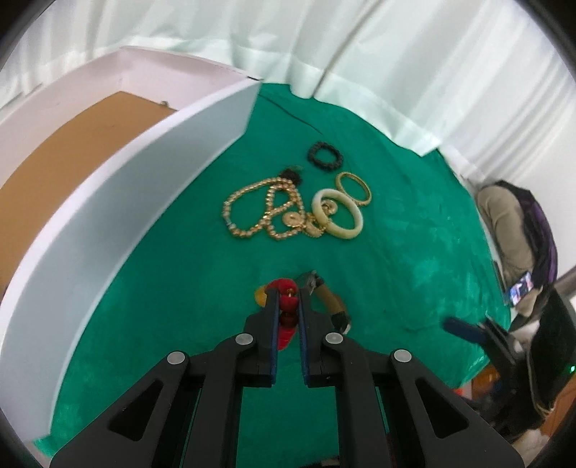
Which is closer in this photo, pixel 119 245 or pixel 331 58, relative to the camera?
pixel 119 245

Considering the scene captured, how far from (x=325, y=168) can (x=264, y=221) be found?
161 millimetres

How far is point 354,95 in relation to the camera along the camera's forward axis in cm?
49.4

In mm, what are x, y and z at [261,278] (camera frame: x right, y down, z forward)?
(-24, 40, 210)

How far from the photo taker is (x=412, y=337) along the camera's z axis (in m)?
0.234

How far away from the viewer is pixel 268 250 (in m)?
0.229

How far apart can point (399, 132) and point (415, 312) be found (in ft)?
1.664

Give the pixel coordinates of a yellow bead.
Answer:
(260, 293)

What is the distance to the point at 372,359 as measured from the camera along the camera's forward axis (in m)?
0.070

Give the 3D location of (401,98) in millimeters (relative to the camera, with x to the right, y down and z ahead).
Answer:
(318, -381, 460)

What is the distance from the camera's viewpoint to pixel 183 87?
258mm

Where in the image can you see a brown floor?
(72, 151)

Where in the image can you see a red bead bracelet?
(287, 306)

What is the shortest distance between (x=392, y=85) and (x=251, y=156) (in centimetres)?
47.7

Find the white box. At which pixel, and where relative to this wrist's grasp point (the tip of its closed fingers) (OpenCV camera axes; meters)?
[144,173], offset (-0.108, -0.084, 0.009)

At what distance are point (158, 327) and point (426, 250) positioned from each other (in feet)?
1.317

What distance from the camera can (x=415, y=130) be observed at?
51.5cm

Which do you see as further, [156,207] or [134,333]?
[156,207]

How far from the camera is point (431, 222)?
0.392 m

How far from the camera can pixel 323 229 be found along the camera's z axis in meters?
0.265

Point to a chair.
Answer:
[547, 345]

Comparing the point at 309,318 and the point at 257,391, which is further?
the point at 257,391

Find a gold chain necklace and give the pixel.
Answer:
[263,212]
